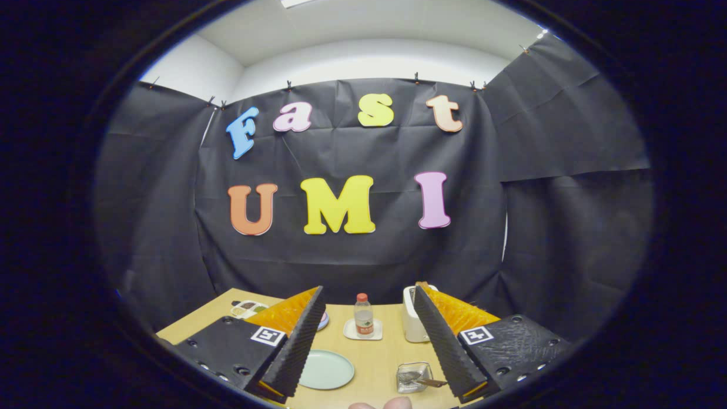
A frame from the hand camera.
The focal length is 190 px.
Q1. The small bottle at pixel <363, 315> to the point at <268, 170>, how far? Use metres.
A1. 0.842 m

Q2. The point at <349, 181> to the point at <372, 181>, how far? Use metres.
A2. 0.105 m

Q3. The point at <357, 174> to the white container at pixel <412, 322>, how far? Use metres.
A3. 0.713 m

Q4. The point at <379, 258> to the point at <394, 127>, how far? Use metres.
A4. 0.733 m

Q5. The point at <357, 174> vs the white container at pixel <412, 322>: is the first one farther from the camera? (Y/N)
A5. Y

Q6. Is it the point at <379, 258> or the small bottle at pixel <363, 315> that's farther from the camera?
A6. the point at <379, 258>

Q7. How much distance separates the camera from the point at <394, 127>? Use metres.
A7. 0.857 m

Q8. What's the range from the camera to the point at <268, 170>? Use metres.
A8. 0.856 m

